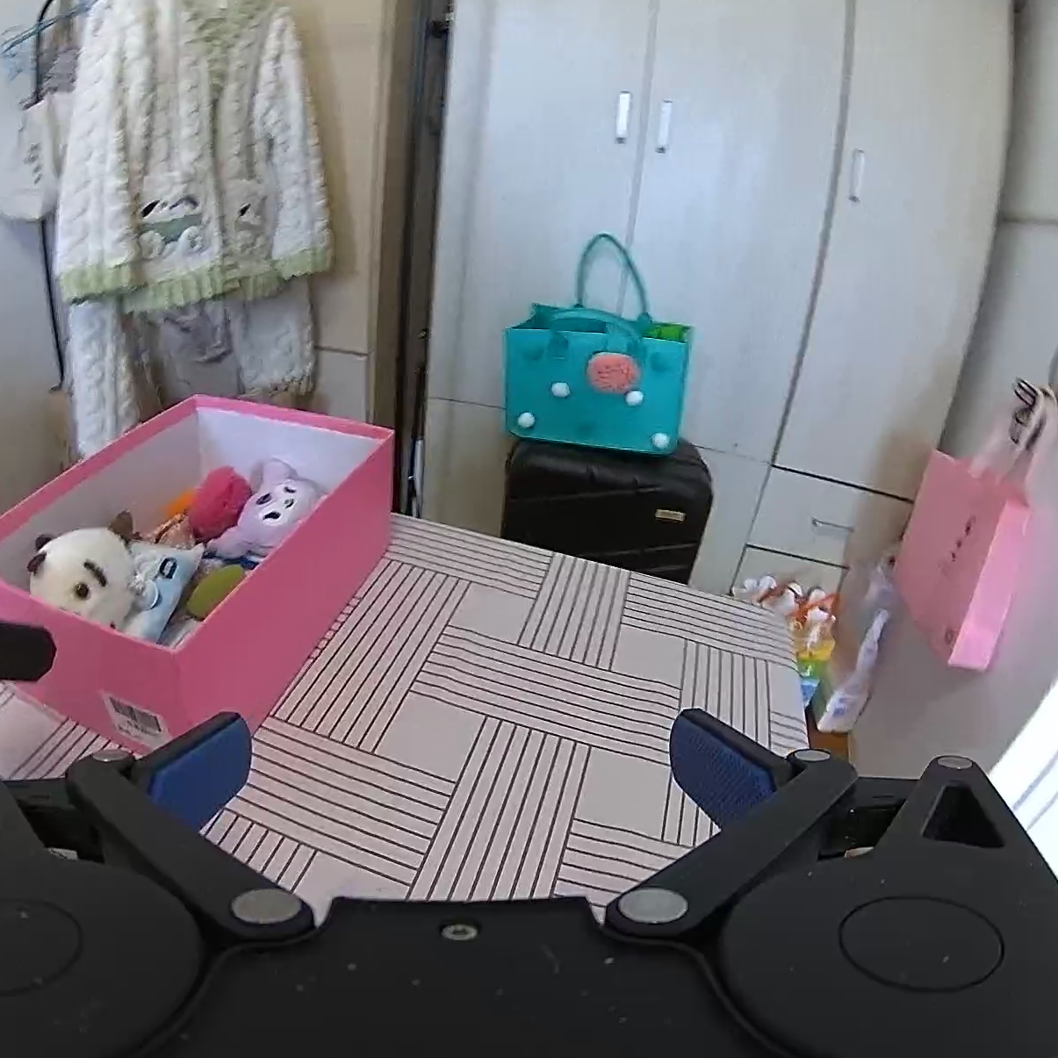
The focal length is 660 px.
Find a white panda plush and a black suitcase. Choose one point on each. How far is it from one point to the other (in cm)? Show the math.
White panda plush: at (82, 573), depth ~ 36.4 cm
Black suitcase: at (638, 514), depth ~ 106.0 cm
Offset in the image plane ~ 54.6 cm
Depth offset = 106.0 - 36.4 = 69.6 cm
Straight-line distance = sqrt(offset in the image plane**2 + depth offset**2) = sqrt(54.6**2 + 69.6**2) = 88.5 cm
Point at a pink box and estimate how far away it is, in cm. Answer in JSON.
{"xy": [253, 644], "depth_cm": 35.9}
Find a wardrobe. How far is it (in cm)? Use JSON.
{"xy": [789, 137], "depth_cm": 82.9}
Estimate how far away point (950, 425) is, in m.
0.995
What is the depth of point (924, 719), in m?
0.902
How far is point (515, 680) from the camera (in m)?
0.450
